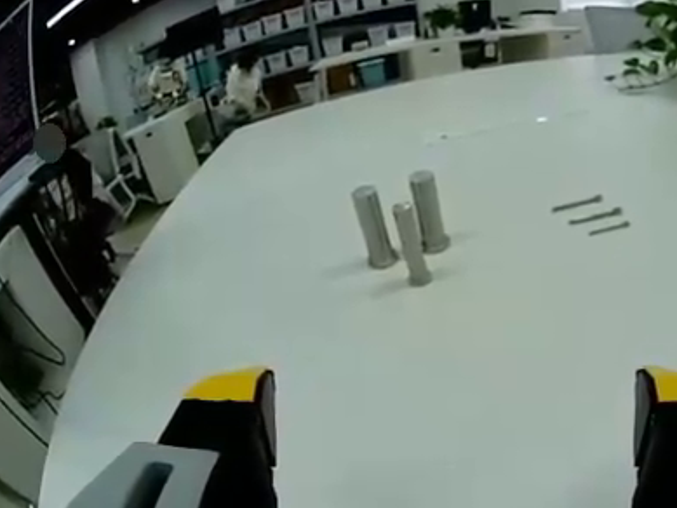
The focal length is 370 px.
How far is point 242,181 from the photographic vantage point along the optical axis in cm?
58.9

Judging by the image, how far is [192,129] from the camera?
3.513m

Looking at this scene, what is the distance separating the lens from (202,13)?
3.024 metres

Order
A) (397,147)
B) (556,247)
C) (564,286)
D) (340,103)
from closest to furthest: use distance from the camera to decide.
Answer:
1. (564,286)
2. (556,247)
3. (397,147)
4. (340,103)

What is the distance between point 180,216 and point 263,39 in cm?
499.2

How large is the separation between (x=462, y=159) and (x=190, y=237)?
0.366 metres

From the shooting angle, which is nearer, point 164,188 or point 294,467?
point 294,467

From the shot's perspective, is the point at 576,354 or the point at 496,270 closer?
the point at 576,354

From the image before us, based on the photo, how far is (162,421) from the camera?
0.225m

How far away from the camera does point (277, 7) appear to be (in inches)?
170.20

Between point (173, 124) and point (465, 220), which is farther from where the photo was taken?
point (173, 124)

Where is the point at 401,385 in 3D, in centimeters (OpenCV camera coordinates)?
(3.2, 7.5, 20.0)

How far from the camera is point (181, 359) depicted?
27.4 cm

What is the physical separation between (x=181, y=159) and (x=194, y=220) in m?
3.116

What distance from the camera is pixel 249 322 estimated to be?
28.8cm

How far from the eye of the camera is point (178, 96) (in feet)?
12.733

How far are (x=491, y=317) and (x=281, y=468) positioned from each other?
157 mm

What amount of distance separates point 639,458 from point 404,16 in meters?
5.343

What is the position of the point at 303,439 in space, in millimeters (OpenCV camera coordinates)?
(-26, 103, 189)

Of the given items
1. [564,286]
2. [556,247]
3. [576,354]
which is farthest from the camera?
[556,247]

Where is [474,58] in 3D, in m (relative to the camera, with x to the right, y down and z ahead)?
(1.323, -2.046, 3.259)

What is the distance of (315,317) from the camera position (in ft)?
0.886

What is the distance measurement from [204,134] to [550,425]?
13.333 ft
